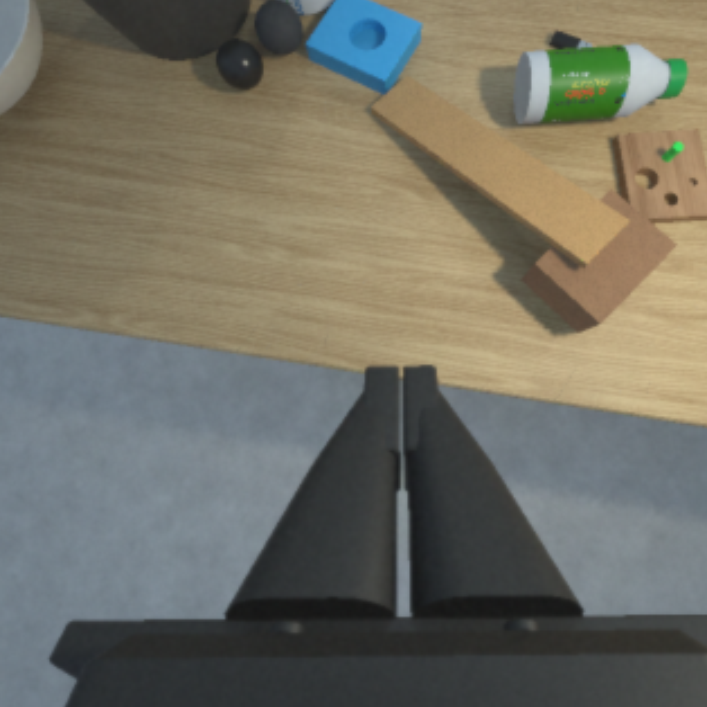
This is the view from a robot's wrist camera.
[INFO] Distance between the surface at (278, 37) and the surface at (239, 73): 4.8 cm
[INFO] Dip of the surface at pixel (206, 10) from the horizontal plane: 79°
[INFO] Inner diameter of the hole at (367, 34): 3.4 cm
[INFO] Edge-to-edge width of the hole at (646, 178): 2.0 cm
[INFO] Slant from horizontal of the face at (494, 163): 12°
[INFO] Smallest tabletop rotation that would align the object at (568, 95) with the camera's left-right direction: 2°
